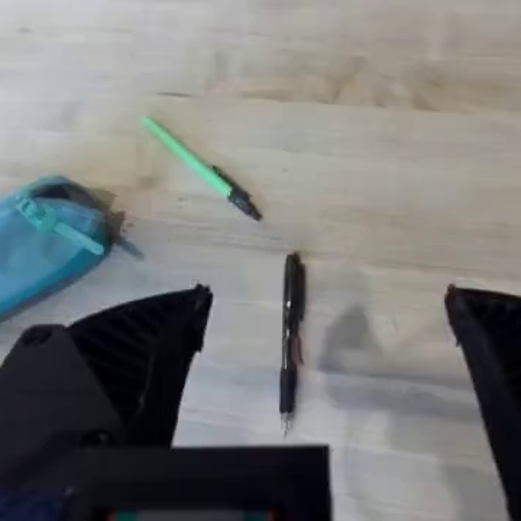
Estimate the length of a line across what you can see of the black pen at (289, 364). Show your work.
Real size ~ 14.7 cm
Edges: (285, 434), (296, 254)
Size in pixels = sqrt((296 - 285)**2 + (434 - 254)**2) = 180 px
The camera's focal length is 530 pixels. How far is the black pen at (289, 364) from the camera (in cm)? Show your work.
Depth = focal length * real size / size in pixels = 530 * 14.7 / 180 = 43.3 cm
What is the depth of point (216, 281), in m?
0.453
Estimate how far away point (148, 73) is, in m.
0.494
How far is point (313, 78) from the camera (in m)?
0.468
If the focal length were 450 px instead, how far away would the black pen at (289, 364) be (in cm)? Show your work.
Depth = focal length * real size / size in pixels = 450 * 14.7 / 180 = 36.8 cm
